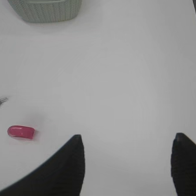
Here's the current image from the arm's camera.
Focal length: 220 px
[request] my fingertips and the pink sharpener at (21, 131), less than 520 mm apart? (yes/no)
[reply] Yes.
